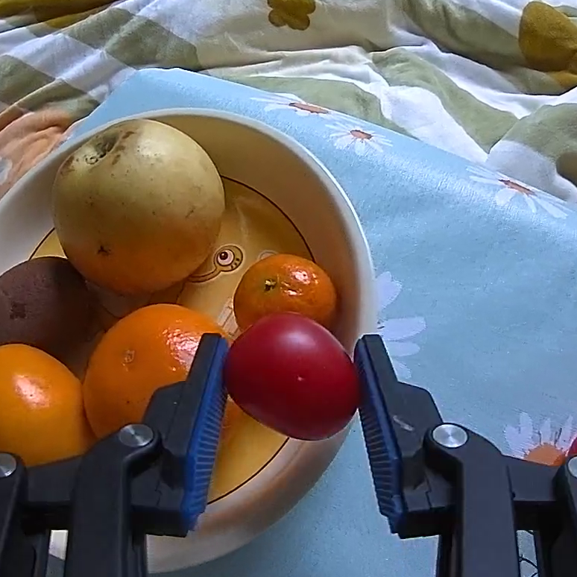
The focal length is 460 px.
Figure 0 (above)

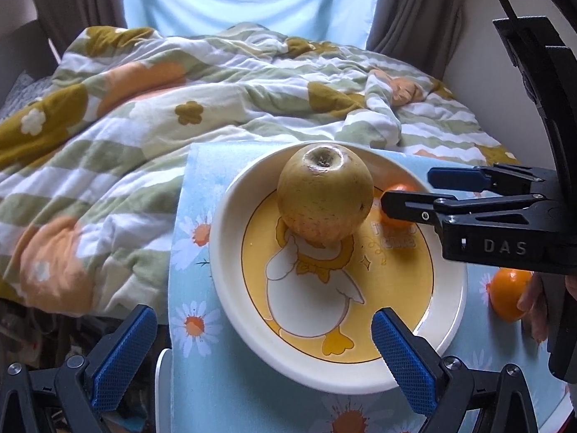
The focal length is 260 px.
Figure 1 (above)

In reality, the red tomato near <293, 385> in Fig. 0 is 0.034 meters wide.
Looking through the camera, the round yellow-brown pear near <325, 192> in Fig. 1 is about 0.152 meters away.
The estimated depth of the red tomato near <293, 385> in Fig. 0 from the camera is 0.101 meters.
